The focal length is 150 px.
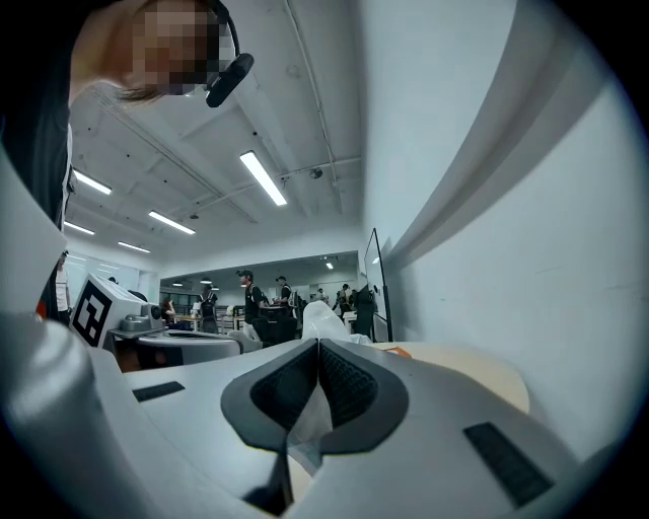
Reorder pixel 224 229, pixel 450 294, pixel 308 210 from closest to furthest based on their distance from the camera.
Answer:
pixel 450 294 → pixel 308 210 → pixel 224 229

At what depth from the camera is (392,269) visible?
1.933 m

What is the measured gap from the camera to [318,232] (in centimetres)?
359.7

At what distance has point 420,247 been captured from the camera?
1101 mm

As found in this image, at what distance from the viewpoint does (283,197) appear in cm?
245.8

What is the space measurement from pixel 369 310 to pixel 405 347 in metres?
0.984

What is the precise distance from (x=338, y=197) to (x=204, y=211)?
11.045 ft

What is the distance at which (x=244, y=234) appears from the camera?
392.0 cm

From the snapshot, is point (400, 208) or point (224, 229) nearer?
point (400, 208)

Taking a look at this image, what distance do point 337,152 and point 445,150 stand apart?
199.6cm

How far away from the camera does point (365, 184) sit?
2165 millimetres

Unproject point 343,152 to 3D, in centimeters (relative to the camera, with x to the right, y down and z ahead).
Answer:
(30.0, -162.2, 198.6)

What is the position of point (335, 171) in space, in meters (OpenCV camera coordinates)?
(0.190, -1.413, 2.203)

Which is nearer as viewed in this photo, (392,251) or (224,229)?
(392,251)

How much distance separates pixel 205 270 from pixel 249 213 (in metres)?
2.268

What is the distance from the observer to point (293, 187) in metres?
2.726

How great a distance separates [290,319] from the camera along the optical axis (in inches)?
63.33
